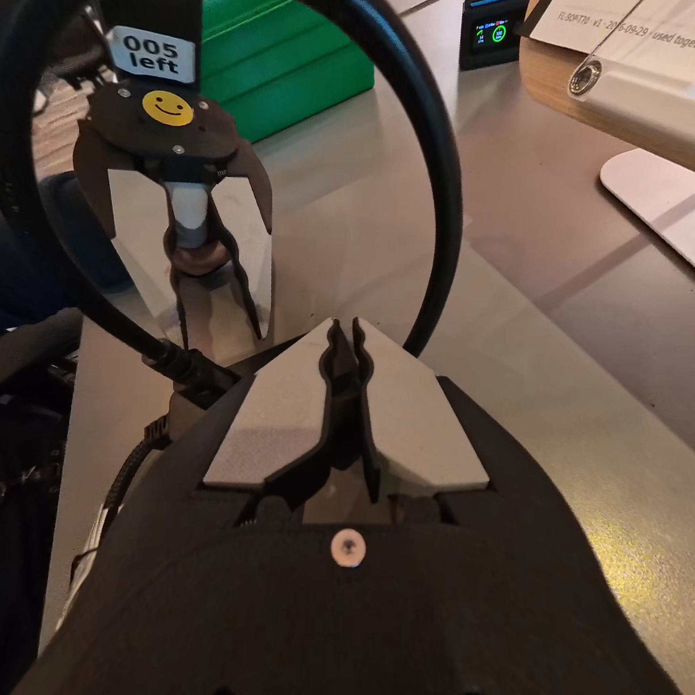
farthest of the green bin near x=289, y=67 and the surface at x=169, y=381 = The green bin near x=289, y=67
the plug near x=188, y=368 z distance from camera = 140 mm
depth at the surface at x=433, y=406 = 84 mm
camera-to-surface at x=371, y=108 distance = 362 mm
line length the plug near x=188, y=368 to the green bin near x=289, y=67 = 387 mm
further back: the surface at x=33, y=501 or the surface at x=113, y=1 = The surface at x=33, y=501
